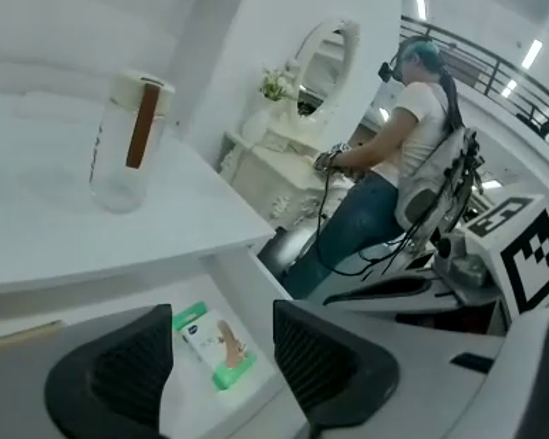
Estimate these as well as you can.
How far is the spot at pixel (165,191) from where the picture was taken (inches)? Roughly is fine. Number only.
13

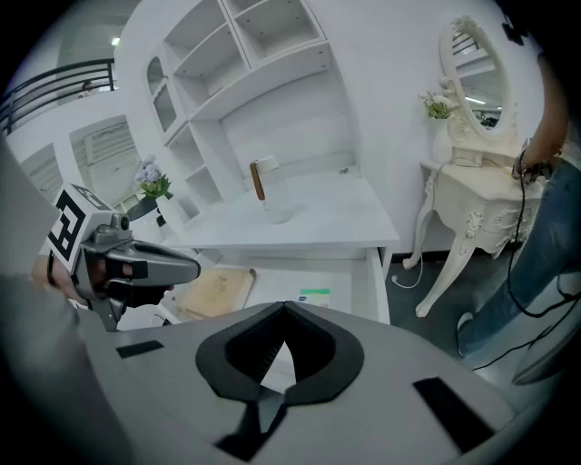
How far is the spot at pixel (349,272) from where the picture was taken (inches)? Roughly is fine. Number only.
13

